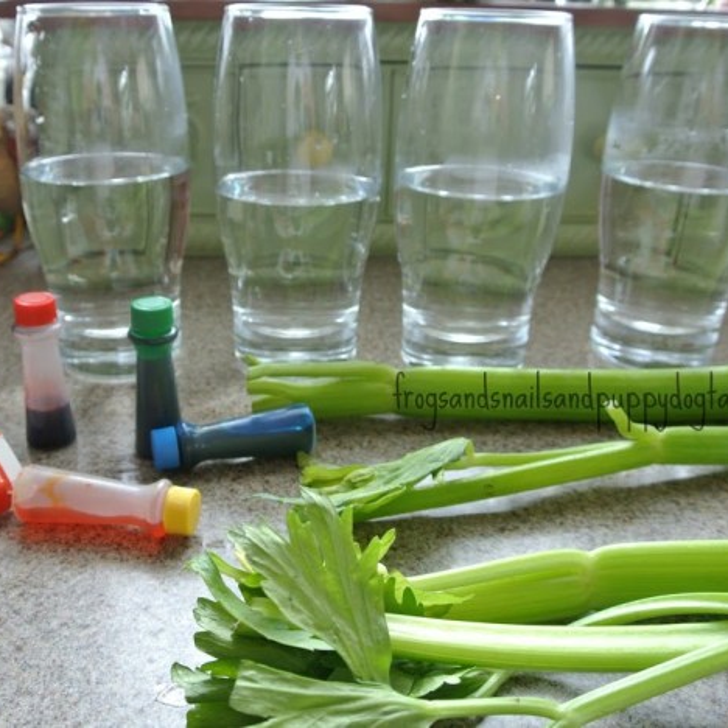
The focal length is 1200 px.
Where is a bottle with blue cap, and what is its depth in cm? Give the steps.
Pixel: (235, 437)
Opposite edges: (151, 450), (315, 428)
Size in pixels = sqrt((315 - 151)^2 + (450 - 428)^2) = 165 px
Physical size ≈ 6.1 cm
Distance = focal length * physical size / size in pixels = 1200 * 6.1 / 165 = 44.4 cm
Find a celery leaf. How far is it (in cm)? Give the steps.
Pixel: (325, 582)
Opposite edges: (288, 512), (388, 682)
Size in pixels = sqrt((388 - 288)^2 + (682 - 512)^2) = 197 px
Physical size ≈ 5.2 cm
Distance = focal length * physical size / size in pixels = 1200 * 5.2 / 197 = 31.7 cm
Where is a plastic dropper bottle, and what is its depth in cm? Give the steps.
Pixel: (103, 501)
Opposite edges: (11, 492), (199, 514)
Size in pixels = sqrt((199 - 11)^2 + (514 - 492)^2) = 189 px
Physical size ≈ 6.5 cm
Distance = focal length * physical size / size in pixels = 1200 * 6.5 / 189 = 41.3 cm
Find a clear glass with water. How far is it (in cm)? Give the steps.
Pixel: (481, 179)
Opposite edges: (459, 363), (500, 11)
Size in pixels = sqrt((500 - 459)^2 + (363 - 11)^2) = 354 px
Physical size ≈ 14.5 cm
Distance = focal length * physical size / size in pixels = 1200 * 14.5 / 354 = 49.2 cm
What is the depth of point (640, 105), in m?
0.509
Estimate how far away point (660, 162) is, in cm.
52.0
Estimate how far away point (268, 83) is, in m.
0.477
